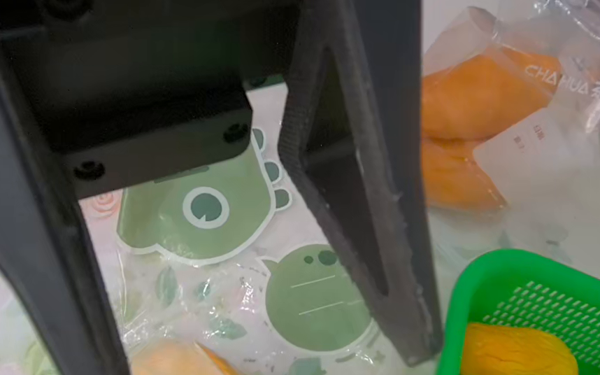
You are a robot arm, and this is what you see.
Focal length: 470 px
what is distance between the point at 431,272 and the point at 491,122
(Unit: meters) Leave out the unit. Answer: 0.379
How far away from the viewer does the point at 263,332 sit, in meters? Leave out the unit. Answer: 0.410
What's the z-distance of the point at 491,122 from the camera, in meters? Leave out the unit. Answer: 0.433
How distant is the point at 98,5 from the point at 170,255, in meters? Leave out the unit. Answer: 0.360
Identify the one closer to the camera: the point at 431,272 or the point at 170,255. Answer: point at 431,272
Find the depth of the point at 140,278. (Unit: meters) Leave out the unit. Answer: 0.414
Quick one: depth of the point at 98,5, in meters? Leave out the unit. Answer: 0.091
